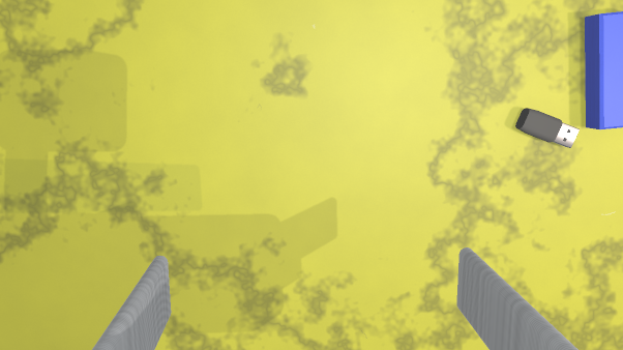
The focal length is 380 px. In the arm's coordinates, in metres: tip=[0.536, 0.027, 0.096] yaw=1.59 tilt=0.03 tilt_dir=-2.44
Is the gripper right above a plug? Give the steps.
Plug: pixel (546, 127)
Where the gripper would land: (303, 195)
Error right in the image ≈ 0.141 m
Error up in the image ≈ 0.040 m
Image right, in the arm's axes = (cos(yaw), sin(yaw)) = (cos(1.59), sin(1.59)) = (-0.019, 1.000)
Image up, in the arm's axes = (-sin(yaw), cos(yaw)) = (-1.000, -0.019)
Move = error right * image right + error up * image up = 0.141 * (-0.019, 1.000) + 0.040 * (-1.000, -0.019) = (-0.043, 0.140) m
Target = tip + move = (0.536, 0.027) + (-0.043, 0.140) = (0.493, 0.167) m
Length of the move = sqrt((-0.043)^2 + 0.140^2) = 0.146 m
Lined up (within 0.02 m)? 0.146 >= 0.02, so no
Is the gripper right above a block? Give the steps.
Block: pixel (603, 70)
Where the gripper would land: (303, 195)
Error right in the image ≈ 0.166 m
Error up in the image ≈ 0.073 m
Image right, in the arm's axes = (cos(yaw), sin(yaw)) = (cos(1.59), sin(1.59)) = (-0.019, 1.000)
Image up, in the arm's axes = (-sin(yaw), cos(yaw)) = (-1.000, -0.019)
Move = error right * image right + error up * image up = 0.166 * (-0.019, 1.000) + 0.073 * (-1.000, -0.019) = (-0.076, 0.165) m
Target = tip + move = (0.536, 0.027) + (-0.076, 0.165) = (0.460, 0.192) m
Length of the move = sqrt((-0.076)^2 + 0.165^2) = 0.182 m
Lined up (within 0.02 m)? 0.182 >= 0.02, so no
